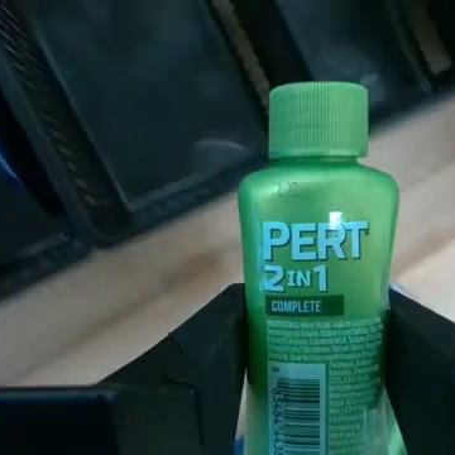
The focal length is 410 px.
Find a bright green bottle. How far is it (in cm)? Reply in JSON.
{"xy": [317, 202], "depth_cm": 8.6}
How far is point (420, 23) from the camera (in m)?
0.24
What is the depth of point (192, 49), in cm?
21.6
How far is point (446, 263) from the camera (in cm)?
26.4
